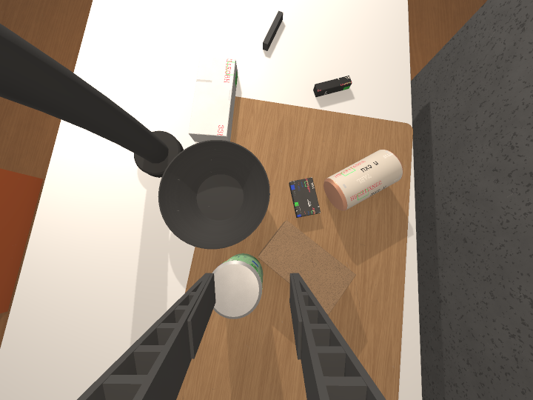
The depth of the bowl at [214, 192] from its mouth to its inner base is 4.6 centimetres.
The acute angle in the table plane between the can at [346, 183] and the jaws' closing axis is 28°.
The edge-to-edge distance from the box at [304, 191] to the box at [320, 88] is 18.2 centimetres.
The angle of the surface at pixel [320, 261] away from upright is 90°.
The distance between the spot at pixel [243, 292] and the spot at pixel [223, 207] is 17.3 centimetres.
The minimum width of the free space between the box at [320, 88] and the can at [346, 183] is 15.9 centimetres.
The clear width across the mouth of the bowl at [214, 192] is 18.7 centimetres.
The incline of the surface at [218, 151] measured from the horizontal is 44°.
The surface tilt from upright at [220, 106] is 90°.
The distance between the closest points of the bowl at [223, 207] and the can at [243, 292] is 1.8 centimetres.
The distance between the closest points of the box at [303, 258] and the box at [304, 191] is 2.1 centimetres.
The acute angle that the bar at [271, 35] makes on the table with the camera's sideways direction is 67°.
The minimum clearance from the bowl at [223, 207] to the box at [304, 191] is 5.3 centimetres.
